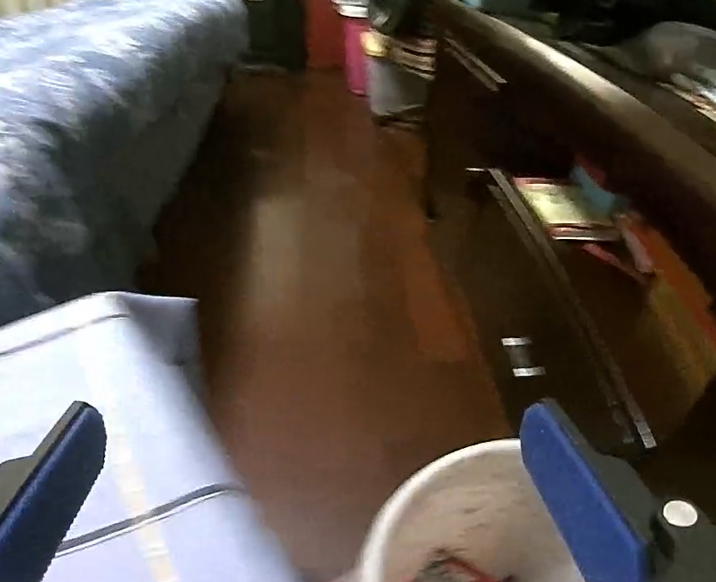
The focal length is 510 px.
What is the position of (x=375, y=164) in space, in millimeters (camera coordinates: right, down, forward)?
(62, -433, 1719)

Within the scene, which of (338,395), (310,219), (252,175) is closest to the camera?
(338,395)

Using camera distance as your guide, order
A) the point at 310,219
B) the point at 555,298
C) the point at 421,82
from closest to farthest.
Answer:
the point at 555,298 → the point at 310,219 → the point at 421,82

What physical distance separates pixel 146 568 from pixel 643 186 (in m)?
0.505

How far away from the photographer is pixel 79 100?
22.48 inches

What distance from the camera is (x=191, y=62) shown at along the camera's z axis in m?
1.041

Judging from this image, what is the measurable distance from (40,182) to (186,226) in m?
0.900

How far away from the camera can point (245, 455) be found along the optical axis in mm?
823

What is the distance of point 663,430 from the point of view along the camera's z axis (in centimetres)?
44.5

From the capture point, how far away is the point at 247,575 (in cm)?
20.9

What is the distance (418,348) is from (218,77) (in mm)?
1133

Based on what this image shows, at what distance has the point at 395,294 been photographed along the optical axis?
1.180m

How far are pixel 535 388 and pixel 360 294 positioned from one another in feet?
1.767

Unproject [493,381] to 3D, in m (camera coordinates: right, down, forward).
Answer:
(0.262, 0.176, 0.955)

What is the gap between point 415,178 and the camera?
1.635 m

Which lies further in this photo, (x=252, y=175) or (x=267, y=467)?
(x=252, y=175)

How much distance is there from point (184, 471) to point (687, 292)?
51.3 centimetres

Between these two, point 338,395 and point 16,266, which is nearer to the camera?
point 16,266

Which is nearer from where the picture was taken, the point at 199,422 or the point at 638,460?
the point at 199,422

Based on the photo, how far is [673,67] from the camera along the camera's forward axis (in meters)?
0.505

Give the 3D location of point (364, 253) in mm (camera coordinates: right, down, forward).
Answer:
(16, -95, 1304)

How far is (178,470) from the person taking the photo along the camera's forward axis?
9.86 inches

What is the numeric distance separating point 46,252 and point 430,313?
0.827m
